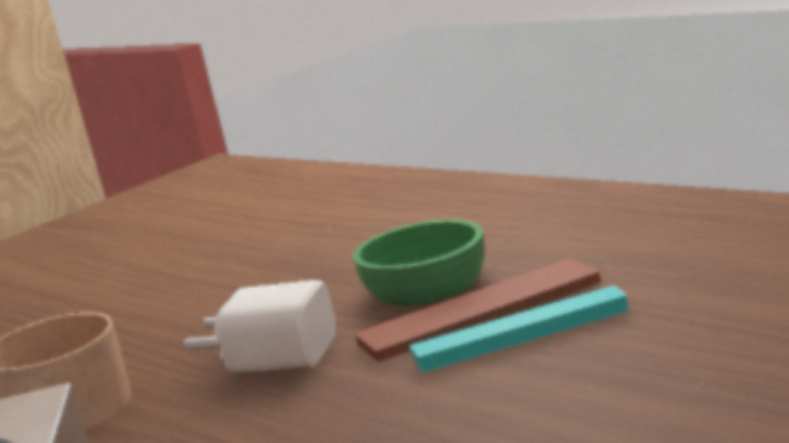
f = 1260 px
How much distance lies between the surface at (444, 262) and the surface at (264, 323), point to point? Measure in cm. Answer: 8
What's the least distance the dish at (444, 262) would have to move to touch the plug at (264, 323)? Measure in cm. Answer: 2
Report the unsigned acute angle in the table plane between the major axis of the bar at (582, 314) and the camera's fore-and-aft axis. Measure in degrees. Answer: 79
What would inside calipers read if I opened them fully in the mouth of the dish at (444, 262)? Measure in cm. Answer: 5
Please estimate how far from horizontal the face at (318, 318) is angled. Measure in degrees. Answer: 90
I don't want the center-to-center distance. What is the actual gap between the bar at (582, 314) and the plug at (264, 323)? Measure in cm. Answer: 4
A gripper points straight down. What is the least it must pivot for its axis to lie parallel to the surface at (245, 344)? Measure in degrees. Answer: 1
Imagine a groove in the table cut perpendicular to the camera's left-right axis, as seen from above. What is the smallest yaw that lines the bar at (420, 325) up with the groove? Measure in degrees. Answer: 71
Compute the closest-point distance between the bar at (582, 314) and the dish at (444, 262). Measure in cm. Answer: 4
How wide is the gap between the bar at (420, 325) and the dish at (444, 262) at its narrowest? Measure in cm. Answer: 1
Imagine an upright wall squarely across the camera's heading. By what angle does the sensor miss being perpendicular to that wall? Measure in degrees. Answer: 73
